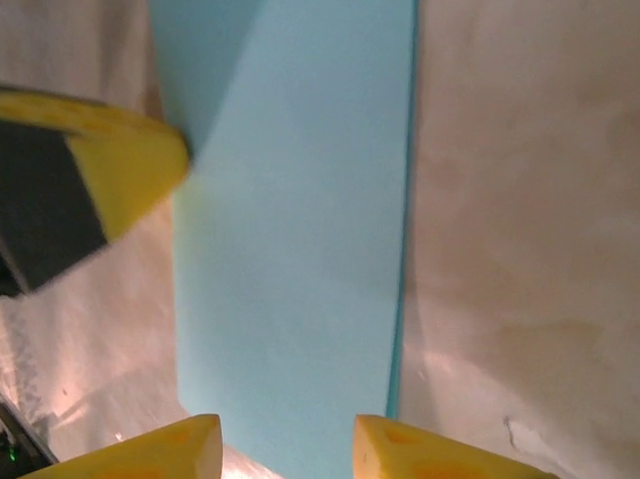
Relative to the gripper's current aim, how far over and up or down is the paper at (289, 207)?
Move 0.1 centimetres to the right and 3.1 centimetres up to align with the paper at (289, 207).
Would the hand remain short of the paper at (289, 207) following a 3 centimetres forward move along its axis? Return a boolean.
True
